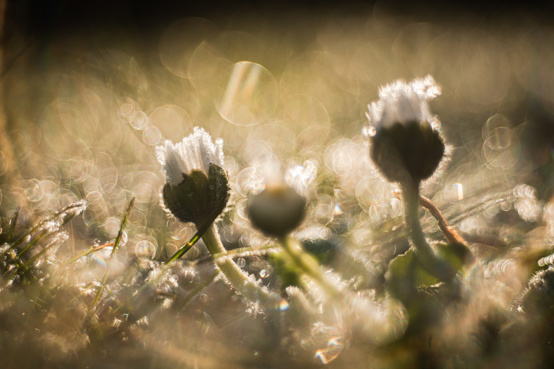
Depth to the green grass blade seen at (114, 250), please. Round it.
6cm.
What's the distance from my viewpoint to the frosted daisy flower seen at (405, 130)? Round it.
6cm.
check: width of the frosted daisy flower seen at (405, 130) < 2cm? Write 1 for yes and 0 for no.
1
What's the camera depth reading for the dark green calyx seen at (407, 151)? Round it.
6cm.
